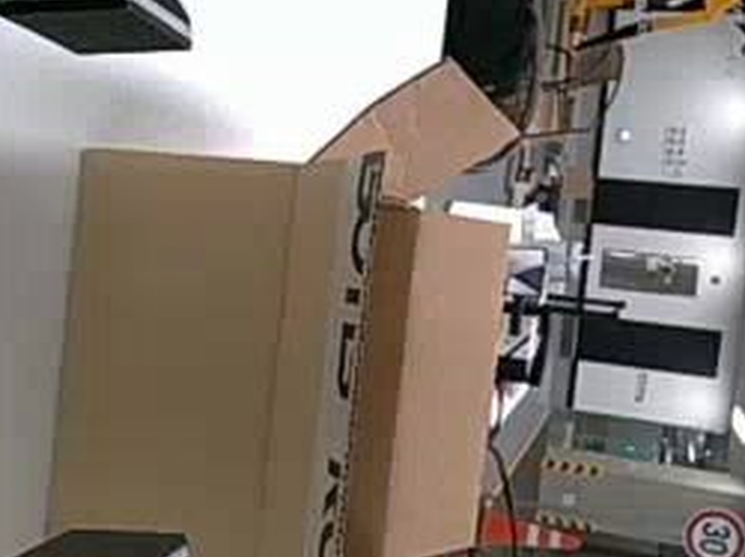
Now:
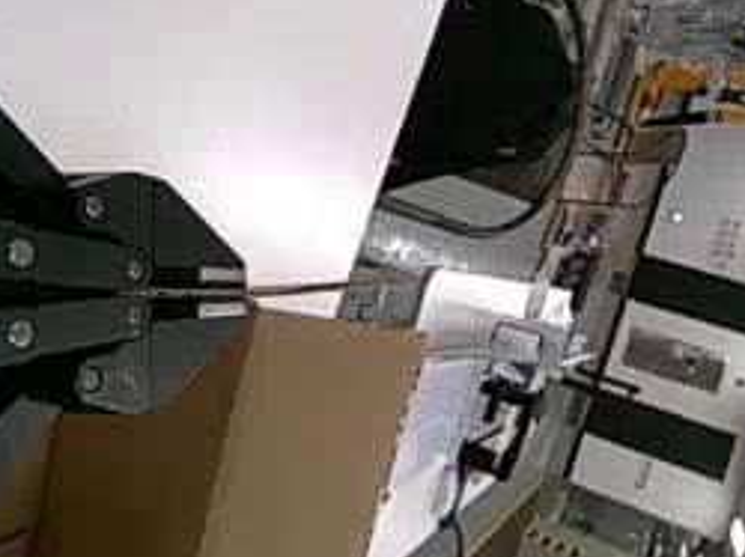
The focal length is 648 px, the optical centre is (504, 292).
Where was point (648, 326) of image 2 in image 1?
[617, 245]
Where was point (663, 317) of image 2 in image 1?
[629, 234]
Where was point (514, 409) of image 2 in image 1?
[534, 320]
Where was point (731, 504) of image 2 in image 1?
[728, 397]
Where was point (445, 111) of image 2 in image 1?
hidden
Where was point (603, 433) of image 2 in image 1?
[596, 356]
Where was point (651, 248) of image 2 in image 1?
[605, 170]
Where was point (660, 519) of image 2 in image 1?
[665, 425]
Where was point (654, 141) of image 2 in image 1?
[593, 61]
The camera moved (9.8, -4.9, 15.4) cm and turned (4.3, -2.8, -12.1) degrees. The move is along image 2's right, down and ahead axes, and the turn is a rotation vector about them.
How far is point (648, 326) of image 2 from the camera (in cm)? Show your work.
Match in image 1: (617, 245)
Lens distortion: small
Corrected for the turn = (617, 245) rotated by (-4.3, 2.8, 12.1) degrees = (652, 321)
Parallax in y = 321 - 326 = -5 px, too small to triangulate
Depth by eye ~ 969.0 cm
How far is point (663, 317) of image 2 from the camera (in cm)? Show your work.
Match in image 1: (629, 234)
Lens distortion: small
Corrected for the turn = (629, 234) rotated by (-4.3, 2.8, 12.1) degrees = (666, 313)
Parallax in y = 313 - 317 = -4 px, too small to triangulate
Depth by eye ~ 963.2 cm
